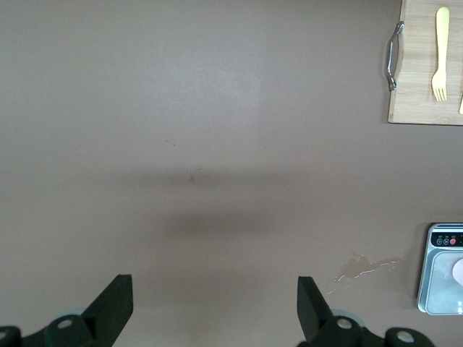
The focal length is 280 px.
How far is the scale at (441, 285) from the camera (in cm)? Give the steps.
Physical size ~ 19.7 cm
Edge pixels: (440, 223), (440, 314)
Apparent size = 314 - 223 = 91 px
Distance = focal length * physical size / apparent size = 280 * 19.7 / 91 = 60.6 cm
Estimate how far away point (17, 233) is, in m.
0.532
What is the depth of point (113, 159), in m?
0.520
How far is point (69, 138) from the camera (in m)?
0.508
